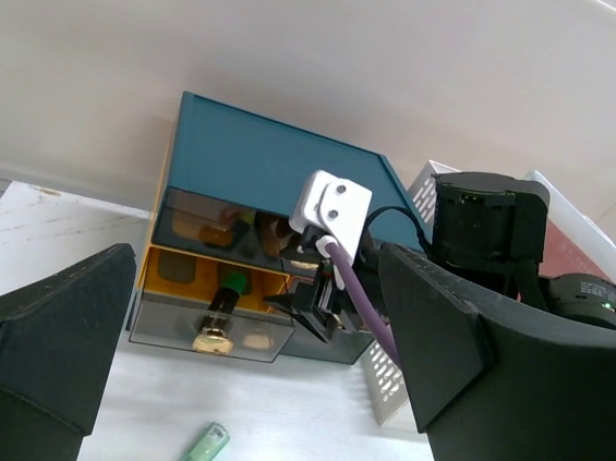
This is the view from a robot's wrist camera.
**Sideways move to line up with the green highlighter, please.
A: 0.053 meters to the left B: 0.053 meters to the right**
A

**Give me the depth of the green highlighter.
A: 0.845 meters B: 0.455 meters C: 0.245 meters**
B

